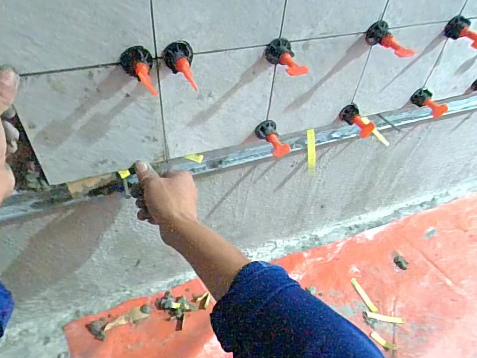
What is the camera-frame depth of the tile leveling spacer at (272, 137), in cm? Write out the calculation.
Opposite edges: (261, 122), (283, 156)
Real span across the line of sight ~ 5.8 cm
Span in the image = sqrt((283 - 261)**2 + (156 - 122)**2) = 40 px
Focal length ~ 350 px
Distance from the camera = focal length * real span / span in the image = 350 * 5.8 / 40 = 50.8 cm
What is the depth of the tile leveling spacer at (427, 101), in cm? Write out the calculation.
Opposite edges: (414, 91), (442, 115)
Real span across the line of sight ~ 6.2 cm
Span in the image = sqrt((442 - 414)**2 + (115 - 91)**2) = 37 px
Distance from the camera = focal length * real span / span in the image = 350 * 6.2 / 37 = 58.6 cm
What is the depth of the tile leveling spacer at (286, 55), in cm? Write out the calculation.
Opposite edges: (274, 39), (300, 75)
Real span across the line of sight ~ 5.3 cm
Span in the image = sqrt((300 - 274)**2 + (75 - 39)**2) = 44 px
Distance from the camera = focal length * real span / span in the image = 350 * 5.3 / 44 = 42.2 cm
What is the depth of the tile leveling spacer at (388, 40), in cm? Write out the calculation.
Opposite edges: (375, 22), (407, 57)
Real span across the line of sight ~ 6.2 cm
Span in the image = sqrt((407 - 375)**2 + (57 - 22)**2) = 47 px
Distance from the camera = focal length * real span / span in the image = 350 * 6.2 / 47 = 46.2 cm
